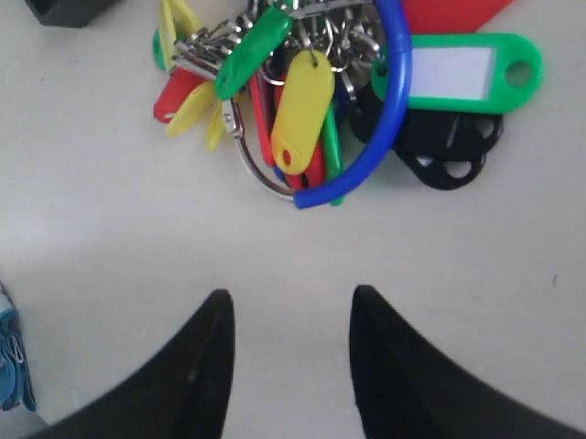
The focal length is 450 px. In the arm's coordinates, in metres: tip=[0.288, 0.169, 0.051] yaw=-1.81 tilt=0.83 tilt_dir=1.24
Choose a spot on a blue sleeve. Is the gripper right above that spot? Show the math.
Blue sleeve: pixel (381, 129)
Spot straight below the gripper: (403, 266)
Gap right in the picture: about -0.004 m
Gap up in the picture: about 0.047 m
Picture right, in the arm's axes = (cos(yaw), sin(yaw)) = (cos(-1.81), sin(-1.81)) = (-0.237, -0.972)
Picture up, in the arm's axes = (-sin(yaw), cos(yaw)) = (0.972, -0.237)
Move = gap right * picture right + gap up * picture up = -0.004 * (-0.237, -0.972) + 0.047 * (0.972, -0.237) = (0.047, -0.007) m
New position = tip + move = (0.288, 0.169) + (0.047, -0.007) = (0.335, 0.162) m
Length of the move = sqrt(0.047^2 + (-0.007)^2) = 0.048 m
Lined up (within 0.02 m)? 0.048 >= 0.02, so no
